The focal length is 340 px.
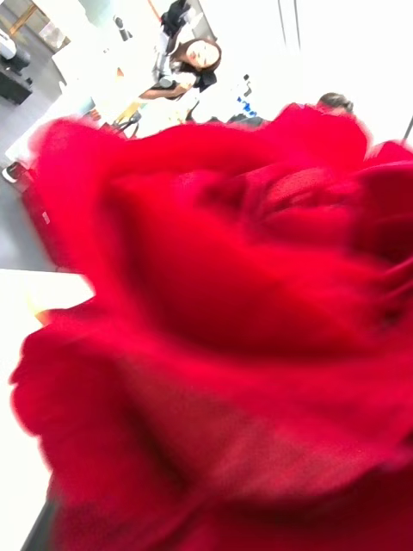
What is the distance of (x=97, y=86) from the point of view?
196.4cm

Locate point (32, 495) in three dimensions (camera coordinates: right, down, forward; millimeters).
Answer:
(-193, 246, 374)

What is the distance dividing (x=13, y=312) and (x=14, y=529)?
0.29 m

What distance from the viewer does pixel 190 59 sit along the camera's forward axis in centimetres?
203.8

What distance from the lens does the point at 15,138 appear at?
2.61 meters

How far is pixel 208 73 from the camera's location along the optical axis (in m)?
2.10

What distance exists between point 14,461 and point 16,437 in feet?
0.09

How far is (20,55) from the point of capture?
2.99m

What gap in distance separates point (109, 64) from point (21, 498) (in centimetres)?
221.9

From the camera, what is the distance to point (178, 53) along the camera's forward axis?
2027mm

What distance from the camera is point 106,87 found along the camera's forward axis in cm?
197.8

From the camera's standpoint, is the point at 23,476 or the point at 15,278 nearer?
the point at 23,476

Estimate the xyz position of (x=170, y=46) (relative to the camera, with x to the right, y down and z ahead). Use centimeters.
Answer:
(-19.4, -131.8, 191.6)

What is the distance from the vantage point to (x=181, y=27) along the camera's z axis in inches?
70.65

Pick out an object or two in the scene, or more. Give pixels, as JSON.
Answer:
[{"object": "red rose bloom", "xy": [231, 344]}]

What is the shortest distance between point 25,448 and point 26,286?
0.901 feet
